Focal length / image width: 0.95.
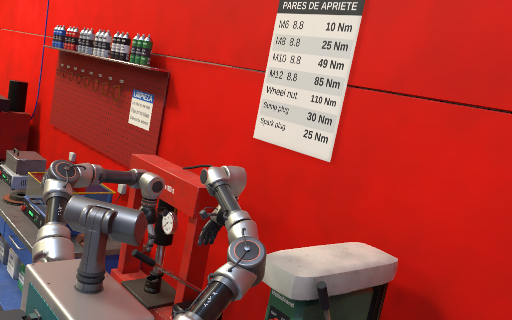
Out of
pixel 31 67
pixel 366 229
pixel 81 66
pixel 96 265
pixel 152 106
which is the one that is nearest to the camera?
pixel 96 265

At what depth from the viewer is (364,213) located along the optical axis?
1.972 m

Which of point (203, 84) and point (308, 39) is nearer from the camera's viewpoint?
point (308, 39)

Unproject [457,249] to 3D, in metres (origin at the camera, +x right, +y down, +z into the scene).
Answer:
(0.693, 0.308, 1.682)

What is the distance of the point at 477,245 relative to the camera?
163.2 centimetres

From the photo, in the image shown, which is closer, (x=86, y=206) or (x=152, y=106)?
(x=86, y=206)

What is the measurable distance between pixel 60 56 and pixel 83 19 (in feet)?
1.692

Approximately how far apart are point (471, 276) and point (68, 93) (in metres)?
3.720

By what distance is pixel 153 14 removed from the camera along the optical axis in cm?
330.4

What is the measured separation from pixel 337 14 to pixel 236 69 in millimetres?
697

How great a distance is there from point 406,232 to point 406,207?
9.3cm

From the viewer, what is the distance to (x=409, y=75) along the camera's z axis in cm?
184.6

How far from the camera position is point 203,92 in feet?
9.303

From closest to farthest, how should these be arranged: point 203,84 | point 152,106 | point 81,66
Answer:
1. point 203,84
2. point 152,106
3. point 81,66

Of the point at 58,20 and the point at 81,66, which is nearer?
the point at 81,66

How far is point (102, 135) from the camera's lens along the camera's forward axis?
3.774 metres

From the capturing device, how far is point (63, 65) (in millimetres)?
4444

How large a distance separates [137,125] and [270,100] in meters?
1.308

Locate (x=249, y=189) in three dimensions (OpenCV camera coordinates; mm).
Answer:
(-33, 151, 2501)

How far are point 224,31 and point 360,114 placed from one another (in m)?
1.065

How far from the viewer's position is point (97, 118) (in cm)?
385.4

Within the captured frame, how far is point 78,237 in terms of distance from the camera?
2984 millimetres

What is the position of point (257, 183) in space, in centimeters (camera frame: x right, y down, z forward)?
(0.8, 11.8, 245.7)
